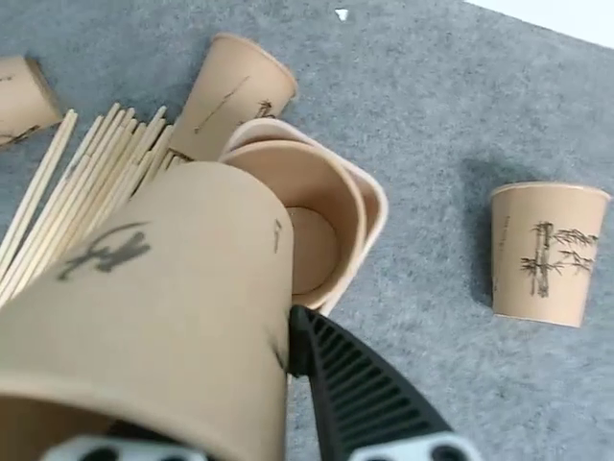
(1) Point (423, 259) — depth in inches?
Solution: 13.1
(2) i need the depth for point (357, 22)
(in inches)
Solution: 14.9
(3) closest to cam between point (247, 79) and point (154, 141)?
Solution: point (247, 79)
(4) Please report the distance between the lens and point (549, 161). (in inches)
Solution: 13.8
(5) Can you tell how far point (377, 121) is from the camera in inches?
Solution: 14.1
